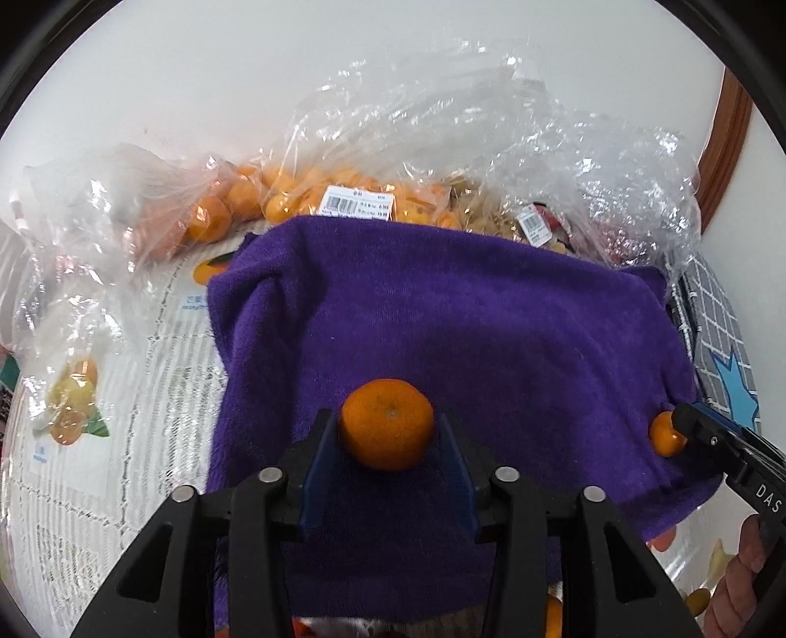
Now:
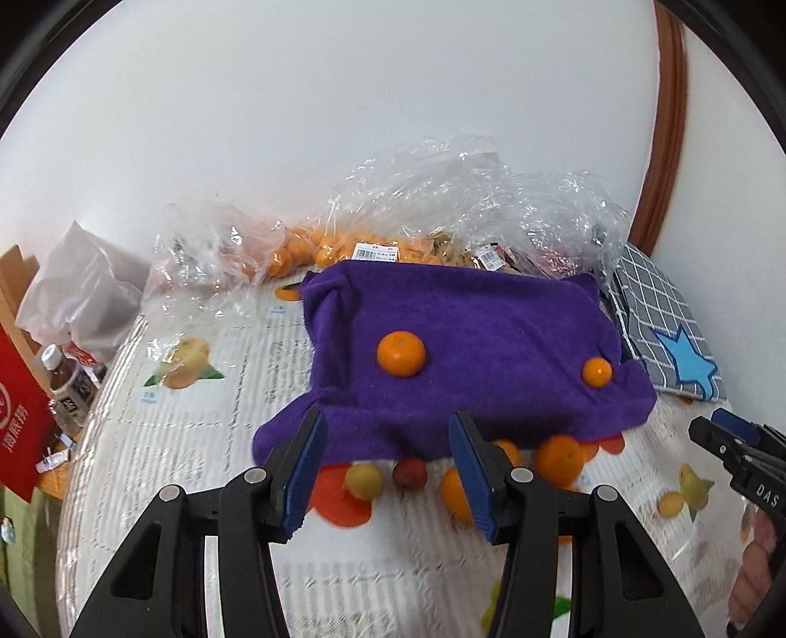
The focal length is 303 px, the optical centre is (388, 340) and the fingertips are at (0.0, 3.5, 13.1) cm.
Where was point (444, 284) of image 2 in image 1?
[469, 261]
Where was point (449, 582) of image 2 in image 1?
out of view
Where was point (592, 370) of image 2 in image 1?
[666, 436]
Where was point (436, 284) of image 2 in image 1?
[456, 261]
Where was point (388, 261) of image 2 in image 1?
[375, 218]
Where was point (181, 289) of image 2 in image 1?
[61, 278]
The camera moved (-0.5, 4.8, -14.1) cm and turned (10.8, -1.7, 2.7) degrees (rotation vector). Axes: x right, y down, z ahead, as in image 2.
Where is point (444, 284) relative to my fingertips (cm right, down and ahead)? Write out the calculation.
Same point in image 1: (469, 261)
Lens distortion: small
Corrected for the turn = (469, 261) rotated by (-10.8, 1.7, -2.7) degrees = (474, 316)
Disparity in y = 316 − 284 = 32 px
Pixels from centre = 316 − 340 = -24 px
Depth = (focal length × move down − pixels from centre × move ahead) ÷ disparity = (303 × 4.8 − (-24) × (-14.1)) ÷ 32 = (1454.4 − 338.4) ÷ 32 = 1116 ÷ 32 = 34.9 cm
Right of the camera ≈ 6.6 cm
Down from the camera ≈ -6.6 cm
From the fingertips = (right, down, depth) − fingertips = (6.6, -6.6, 34.9) − (0.0, 3.5, 13.1) = (6.6, -10.1, 21.8) cm
Between the fingers? no
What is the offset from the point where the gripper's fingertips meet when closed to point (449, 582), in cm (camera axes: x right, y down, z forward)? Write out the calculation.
Same point in image 1: out of view, so can't triangulate
Depth by eye ≈ 14.0 cm
Right of the camera ≈ 3.8 cm
Down from the camera ≈ 15.0 cm
From the fingertips = (right, down, depth) − fingertips = (3.8, 15.0, 14.0) − (0.0, 3.5, 13.1) = (3.8, 11.5, 0.9) cm
Between the fingers? no
